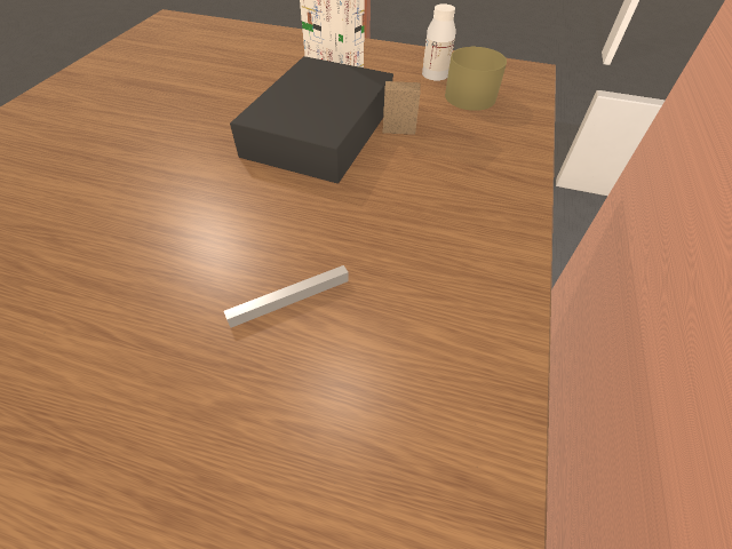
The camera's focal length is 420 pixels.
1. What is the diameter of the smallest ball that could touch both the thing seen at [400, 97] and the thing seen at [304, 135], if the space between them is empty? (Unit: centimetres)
approximately 0.5 centimetres
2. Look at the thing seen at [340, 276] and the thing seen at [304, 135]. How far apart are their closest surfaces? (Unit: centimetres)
approximately 14.1 centimetres
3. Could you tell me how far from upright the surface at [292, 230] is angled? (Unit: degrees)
approximately 90°
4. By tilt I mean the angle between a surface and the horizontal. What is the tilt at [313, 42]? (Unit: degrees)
approximately 90°
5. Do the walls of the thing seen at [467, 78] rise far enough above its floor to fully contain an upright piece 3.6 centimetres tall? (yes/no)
yes
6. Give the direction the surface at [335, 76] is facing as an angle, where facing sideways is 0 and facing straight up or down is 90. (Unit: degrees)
approximately 90°
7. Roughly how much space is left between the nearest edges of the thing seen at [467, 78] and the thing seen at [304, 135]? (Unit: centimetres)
approximately 8.8 centimetres
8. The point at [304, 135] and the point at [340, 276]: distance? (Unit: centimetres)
approximately 18.9 centimetres
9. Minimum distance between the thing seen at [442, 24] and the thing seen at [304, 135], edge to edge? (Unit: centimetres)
approximately 10.9 centimetres
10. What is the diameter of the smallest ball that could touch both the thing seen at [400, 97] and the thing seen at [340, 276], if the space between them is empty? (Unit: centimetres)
approximately 25.7 centimetres
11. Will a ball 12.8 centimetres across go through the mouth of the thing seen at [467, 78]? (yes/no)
no
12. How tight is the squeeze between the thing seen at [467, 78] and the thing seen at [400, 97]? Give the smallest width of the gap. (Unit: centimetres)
approximately 8.4 centimetres
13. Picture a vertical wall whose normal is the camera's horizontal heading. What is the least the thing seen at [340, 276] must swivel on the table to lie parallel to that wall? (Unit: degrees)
approximately 28°
